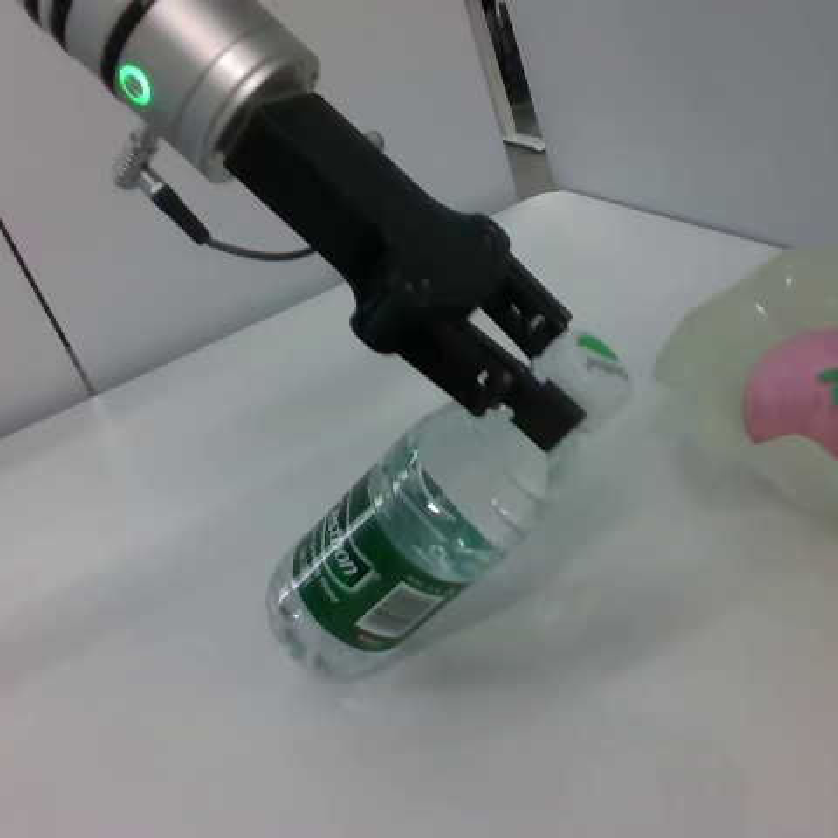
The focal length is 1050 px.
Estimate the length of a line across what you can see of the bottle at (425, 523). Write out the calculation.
Actual size ≈ 17.8 cm
Opposite edges: (293, 656), (604, 345)
Size in the image = √((604 − 293)² + (656 − 345)²) = 440 px
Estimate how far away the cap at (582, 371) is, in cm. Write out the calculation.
Actual size ≈ 3.4 cm
Opposite edges: (554, 341), (617, 409)
Size in the image = √((617 − 554)² + (409 − 341)²) = 93 px
Distance from the camera = focal length × actual size ÷ size in the image = 1050 × 3.4 ÷ 93 = 38.4 cm
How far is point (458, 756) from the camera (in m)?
0.40
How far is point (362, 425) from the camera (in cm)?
65.9
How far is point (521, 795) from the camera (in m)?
0.37
